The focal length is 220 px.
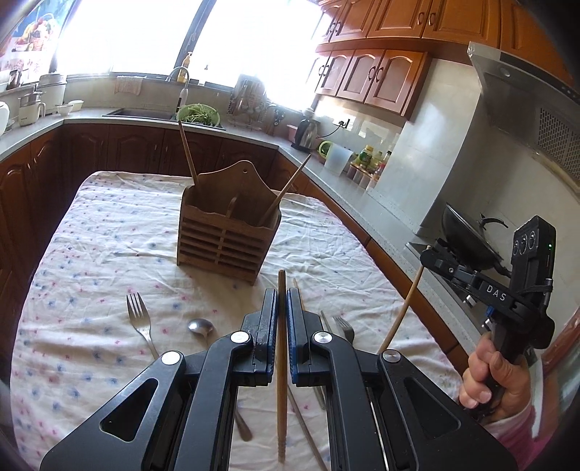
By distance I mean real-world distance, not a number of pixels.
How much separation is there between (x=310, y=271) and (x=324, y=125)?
177.1 cm

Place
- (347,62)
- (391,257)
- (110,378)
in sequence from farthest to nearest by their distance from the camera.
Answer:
(347,62) > (391,257) > (110,378)

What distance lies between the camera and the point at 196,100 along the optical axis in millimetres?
1409

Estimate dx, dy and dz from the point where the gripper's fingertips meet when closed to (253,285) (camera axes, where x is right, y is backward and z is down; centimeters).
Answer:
(-4.4, -25.2, 4.8)

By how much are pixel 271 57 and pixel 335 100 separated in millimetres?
705

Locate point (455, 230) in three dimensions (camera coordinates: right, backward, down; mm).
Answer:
(600, -585, -23)

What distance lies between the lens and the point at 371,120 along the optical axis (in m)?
1.34

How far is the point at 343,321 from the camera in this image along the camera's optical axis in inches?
14.99

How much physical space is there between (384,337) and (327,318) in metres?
0.13

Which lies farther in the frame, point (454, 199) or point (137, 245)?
point (454, 199)

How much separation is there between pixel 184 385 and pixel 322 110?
7.385 feet

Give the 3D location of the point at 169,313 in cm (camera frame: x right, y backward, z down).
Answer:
(-15.3, -27.4, 10.6)

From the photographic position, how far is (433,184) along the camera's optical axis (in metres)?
0.77

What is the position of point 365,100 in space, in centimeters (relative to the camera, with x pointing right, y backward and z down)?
(49.8, -103.7, -78.6)

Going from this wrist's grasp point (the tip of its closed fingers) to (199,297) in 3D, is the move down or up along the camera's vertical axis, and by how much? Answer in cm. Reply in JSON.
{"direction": "down", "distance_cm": 5.7}

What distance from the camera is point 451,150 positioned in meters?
0.68

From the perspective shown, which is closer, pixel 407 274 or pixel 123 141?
pixel 407 274

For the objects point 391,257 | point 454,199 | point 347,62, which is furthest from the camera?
point 347,62

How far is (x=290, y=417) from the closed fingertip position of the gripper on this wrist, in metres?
0.20

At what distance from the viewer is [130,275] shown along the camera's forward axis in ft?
0.96

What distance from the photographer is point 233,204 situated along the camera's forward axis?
0.31 metres

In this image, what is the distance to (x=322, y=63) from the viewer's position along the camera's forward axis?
1.38m

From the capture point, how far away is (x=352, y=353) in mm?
65

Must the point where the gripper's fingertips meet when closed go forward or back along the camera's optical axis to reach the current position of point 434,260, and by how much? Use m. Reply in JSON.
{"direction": "forward", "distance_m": 0.057}

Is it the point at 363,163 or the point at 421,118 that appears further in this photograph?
the point at 363,163

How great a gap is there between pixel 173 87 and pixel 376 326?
185.8cm

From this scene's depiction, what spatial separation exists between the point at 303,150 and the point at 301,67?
0.97 metres
